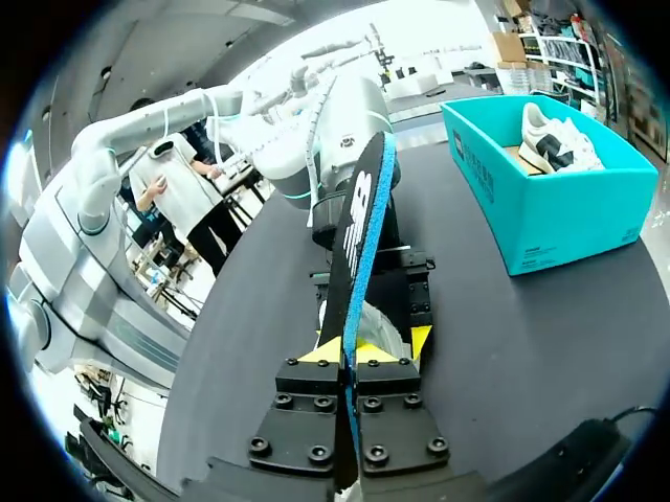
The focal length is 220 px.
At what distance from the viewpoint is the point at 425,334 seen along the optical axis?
193 millimetres

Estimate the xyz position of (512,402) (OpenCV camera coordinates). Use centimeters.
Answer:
(15.8, 14.0, 13.4)

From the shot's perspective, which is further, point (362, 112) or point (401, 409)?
point (362, 112)

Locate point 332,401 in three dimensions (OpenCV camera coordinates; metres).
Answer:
(-0.006, 0.050, 0.065)

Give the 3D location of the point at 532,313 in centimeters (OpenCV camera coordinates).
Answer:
(20.7, 6.3, 17.9)

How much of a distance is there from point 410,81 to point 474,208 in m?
1.570

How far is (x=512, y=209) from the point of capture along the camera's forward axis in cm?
18.0

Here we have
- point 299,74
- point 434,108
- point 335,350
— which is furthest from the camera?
point 299,74

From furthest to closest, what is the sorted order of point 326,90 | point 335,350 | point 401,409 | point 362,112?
1. point 362,112
2. point 326,90
3. point 335,350
4. point 401,409

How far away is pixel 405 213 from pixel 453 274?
163 millimetres

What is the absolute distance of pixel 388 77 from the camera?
8.165ft

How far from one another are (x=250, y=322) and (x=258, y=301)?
0.155 ft

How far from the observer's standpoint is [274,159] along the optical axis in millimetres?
274

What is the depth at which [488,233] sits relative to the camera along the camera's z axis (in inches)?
10.91

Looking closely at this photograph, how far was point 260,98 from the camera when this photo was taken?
1.315 metres

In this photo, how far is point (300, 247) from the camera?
0.458 metres

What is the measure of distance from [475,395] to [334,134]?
0.320 meters

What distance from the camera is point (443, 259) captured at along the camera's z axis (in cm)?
28.7

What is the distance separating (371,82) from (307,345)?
0.399 metres

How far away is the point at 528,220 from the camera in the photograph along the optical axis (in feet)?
0.515

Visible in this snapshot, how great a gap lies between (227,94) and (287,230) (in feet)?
1.371

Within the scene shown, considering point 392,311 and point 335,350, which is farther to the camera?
point 392,311
